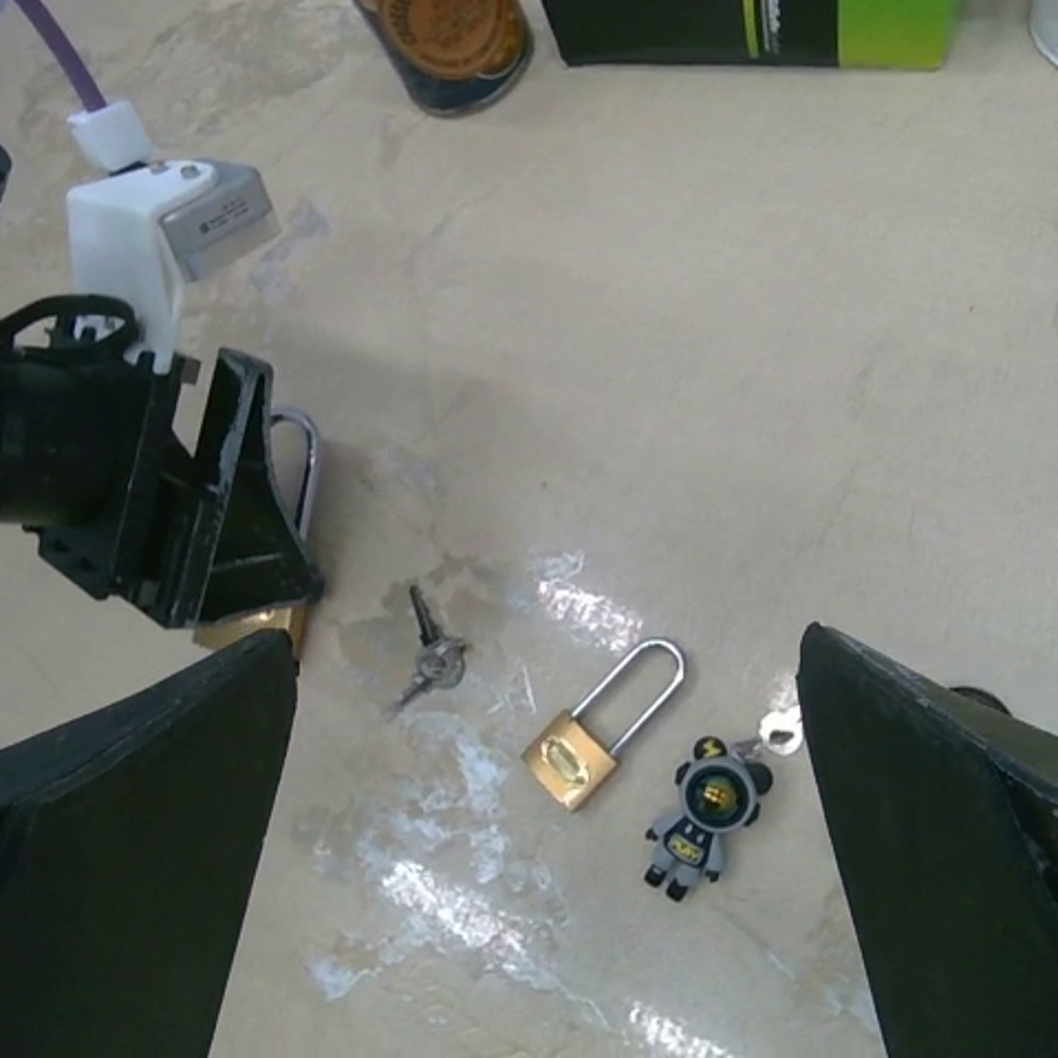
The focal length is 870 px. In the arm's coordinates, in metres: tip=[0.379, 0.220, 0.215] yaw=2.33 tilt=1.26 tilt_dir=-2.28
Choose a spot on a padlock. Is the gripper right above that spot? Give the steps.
Padlock: at (565, 759)
Where the gripper would land: (703, 760)
Offset right in the image ≈ -0.055 m
Offset up in the image ≈ 0.004 m
Image right, in the arm's axes = (cos(yaw), sin(yaw)) = (cos(2.33), sin(2.33)) = (-0.688, 0.725)
Image up, in the arm's axes = (-sin(yaw), cos(yaw)) = (-0.725, -0.688)
Move = offset right × image right + offset up × image up = -0.055 × (-0.688, 0.725) + 0.004 × (-0.725, -0.688) = (0.035, -0.043) m
Target = tip + move = (0.379, 0.220) + (0.035, -0.043) = (0.414, 0.177) m
Length of the move = √(0.035² + (-0.043)²) = 0.055 m
Lined up (within 0.02 m)? 0.055 ≥ 0.02, so no
